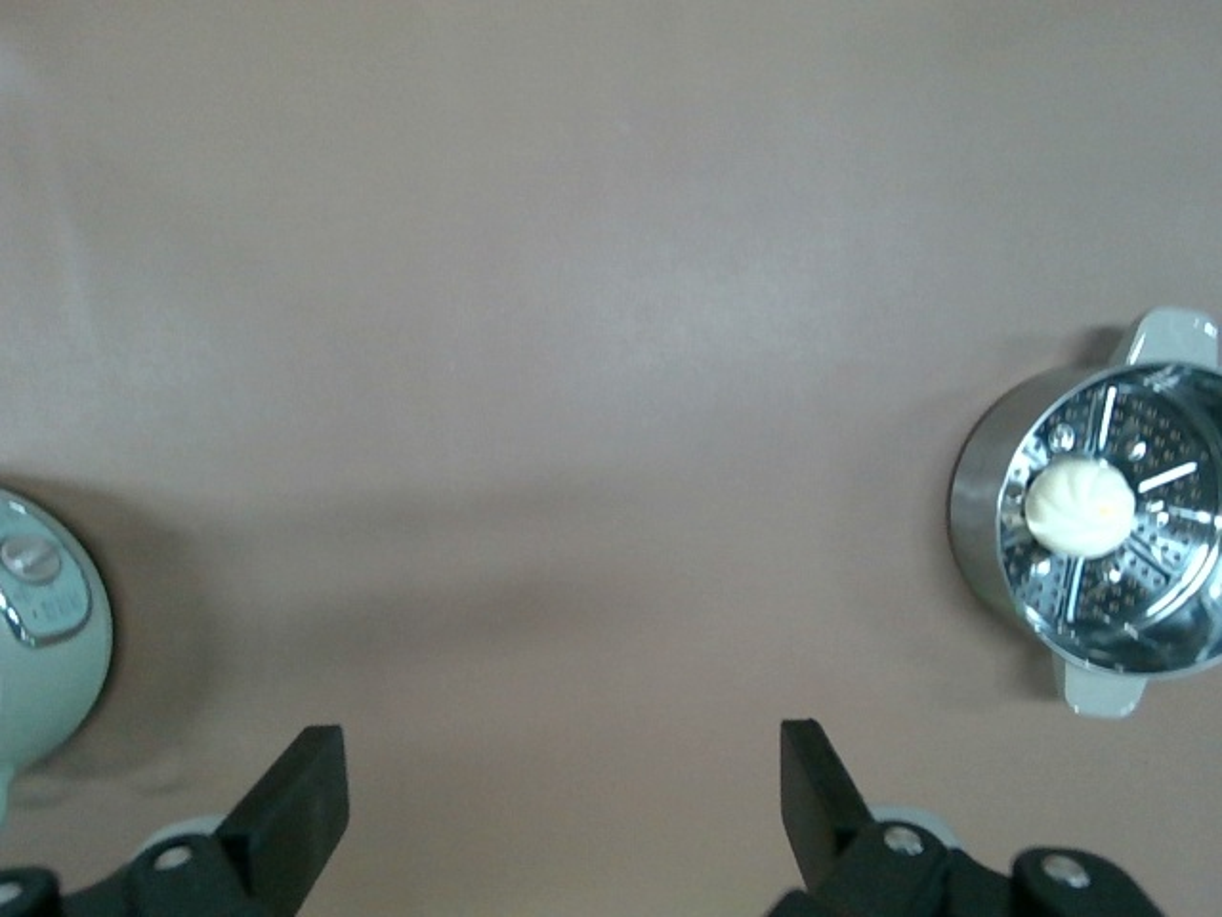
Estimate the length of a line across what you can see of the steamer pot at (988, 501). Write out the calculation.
Physical span ≈ 26.7 cm
Opposite edges: (1085, 371), (1085, 713)
Apparent span = 713 − 371 = 342 px
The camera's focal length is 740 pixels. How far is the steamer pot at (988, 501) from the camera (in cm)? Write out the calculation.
Depth = focal length × physical span ÷ apparent span = 740 × 26.7 ÷ 342 = 57.8 cm
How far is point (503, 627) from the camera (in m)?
0.619
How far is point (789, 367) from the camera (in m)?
0.596
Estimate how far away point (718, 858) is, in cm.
64.0
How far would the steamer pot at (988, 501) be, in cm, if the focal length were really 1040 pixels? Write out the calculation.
Depth = focal length × physical span ÷ apparent span = 1040 × 26.7 ÷ 342 = 81.2 cm
